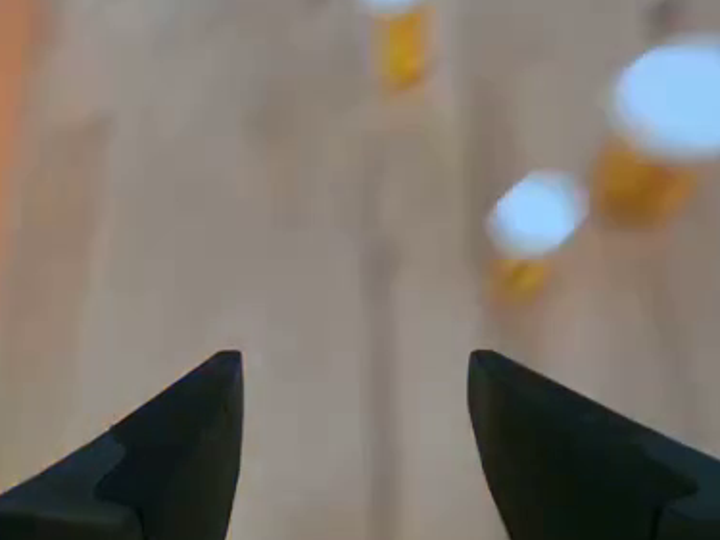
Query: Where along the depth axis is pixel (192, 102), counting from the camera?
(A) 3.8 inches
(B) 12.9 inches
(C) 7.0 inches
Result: B
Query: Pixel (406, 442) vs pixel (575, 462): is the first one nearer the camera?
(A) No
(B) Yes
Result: A
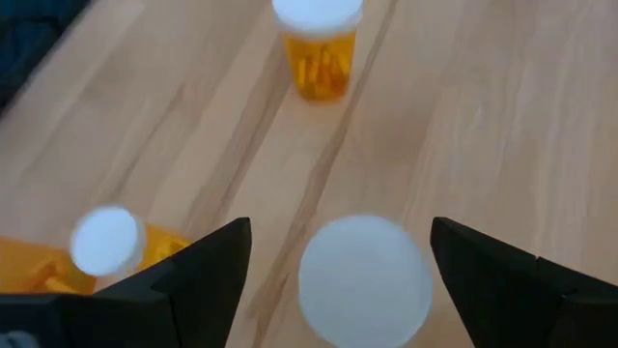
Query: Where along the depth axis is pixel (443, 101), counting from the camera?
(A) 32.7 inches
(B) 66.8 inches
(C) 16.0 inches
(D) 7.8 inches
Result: D
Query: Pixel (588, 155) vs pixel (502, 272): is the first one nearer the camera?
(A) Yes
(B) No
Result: B
